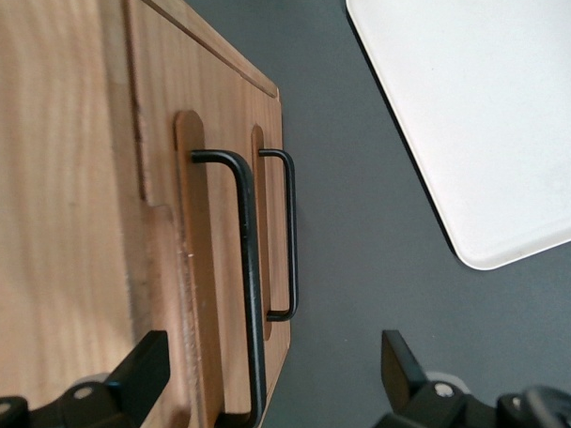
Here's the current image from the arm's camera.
Input: Which of the spot at x=187, y=398 and the spot at x=460, y=129 is at the greater distance from the camera?
1. the spot at x=187, y=398
2. the spot at x=460, y=129
Output: 2
Input: Find the difference in distance from the camera, the spot at x=493, y=292 versus the spot at x=146, y=293.
1. 28 cm
2. 44 cm
Output: 1
Input: Check if the spot at x=497, y=29 is closer to camera than the spot at x=103, y=197.
1. Yes
2. No
Output: 2
